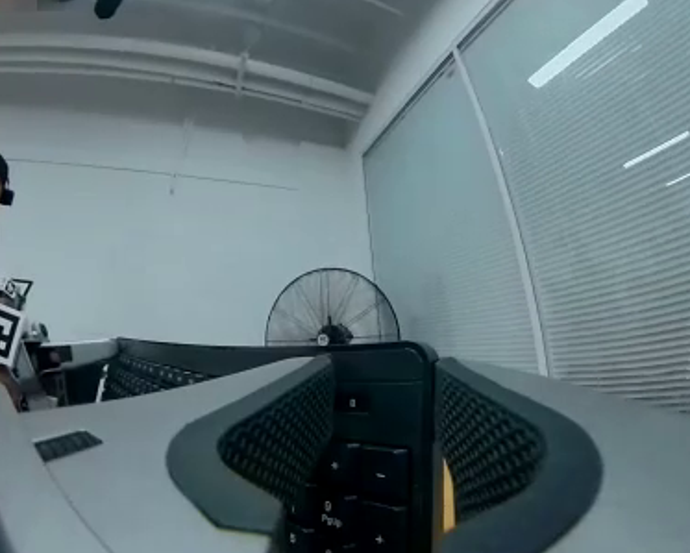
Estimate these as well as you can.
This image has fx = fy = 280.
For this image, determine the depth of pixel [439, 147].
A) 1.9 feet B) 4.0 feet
B
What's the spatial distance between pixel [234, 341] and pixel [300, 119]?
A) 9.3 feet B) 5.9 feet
B
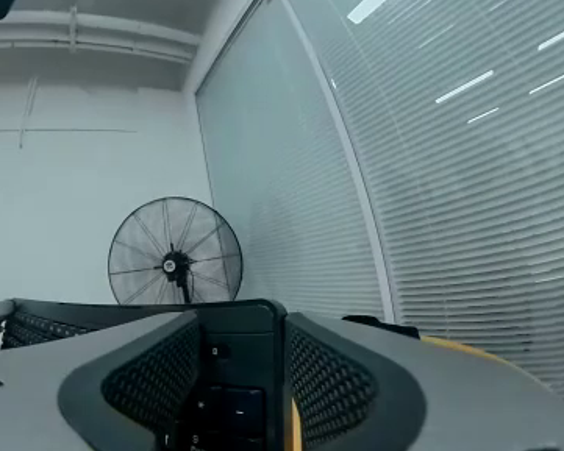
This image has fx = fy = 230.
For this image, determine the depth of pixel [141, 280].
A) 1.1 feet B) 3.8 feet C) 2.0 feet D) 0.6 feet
B
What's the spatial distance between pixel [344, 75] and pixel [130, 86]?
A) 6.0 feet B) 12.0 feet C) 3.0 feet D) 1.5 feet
A
